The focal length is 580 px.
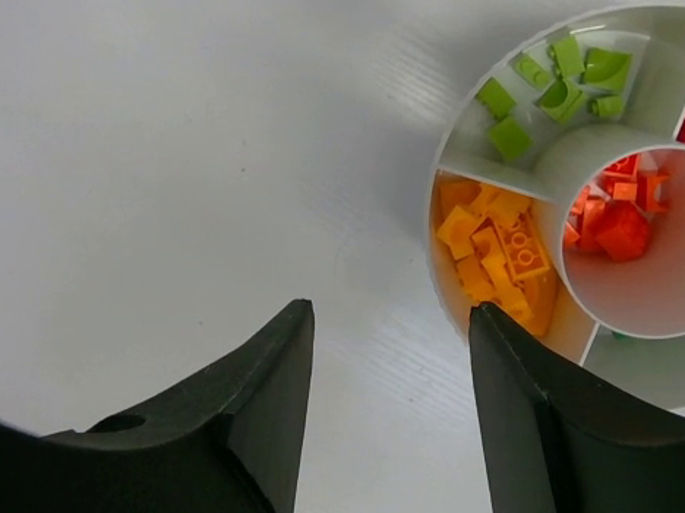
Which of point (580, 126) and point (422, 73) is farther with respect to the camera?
point (422, 73)

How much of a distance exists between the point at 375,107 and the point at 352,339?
12.8cm

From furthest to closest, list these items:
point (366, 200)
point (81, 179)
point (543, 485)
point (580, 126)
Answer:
point (81, 179) → point (366, 200) → point (580, 126) → point (543, 485)

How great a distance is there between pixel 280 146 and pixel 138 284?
0.389ft

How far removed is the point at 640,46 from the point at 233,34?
0.191 meters

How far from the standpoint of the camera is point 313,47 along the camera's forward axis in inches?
11.14

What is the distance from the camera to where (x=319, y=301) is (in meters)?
0.323

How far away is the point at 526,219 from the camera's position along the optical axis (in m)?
0.237

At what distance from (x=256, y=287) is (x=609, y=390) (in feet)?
0.850

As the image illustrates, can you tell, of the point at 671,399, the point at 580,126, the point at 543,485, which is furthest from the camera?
the point at 580,126

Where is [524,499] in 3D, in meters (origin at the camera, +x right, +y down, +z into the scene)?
(0.028, 0.037, 0.086)

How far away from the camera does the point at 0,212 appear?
1.140 ft

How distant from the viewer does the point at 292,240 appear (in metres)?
0.315

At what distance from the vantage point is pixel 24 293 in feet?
1.182

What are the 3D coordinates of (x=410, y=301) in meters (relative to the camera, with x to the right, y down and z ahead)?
(0.037, 0.024, 0.312)

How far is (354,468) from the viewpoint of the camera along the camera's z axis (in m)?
0.350

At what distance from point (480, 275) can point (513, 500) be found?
0.159 meters

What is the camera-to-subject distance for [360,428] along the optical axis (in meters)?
0.341

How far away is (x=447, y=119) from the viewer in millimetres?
279

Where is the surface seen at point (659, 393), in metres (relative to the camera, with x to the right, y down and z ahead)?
(0.123, 0.054, 0.214)

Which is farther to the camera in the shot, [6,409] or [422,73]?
[6,409]

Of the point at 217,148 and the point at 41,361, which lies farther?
the point at 41,361

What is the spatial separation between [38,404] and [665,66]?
15.51 inches
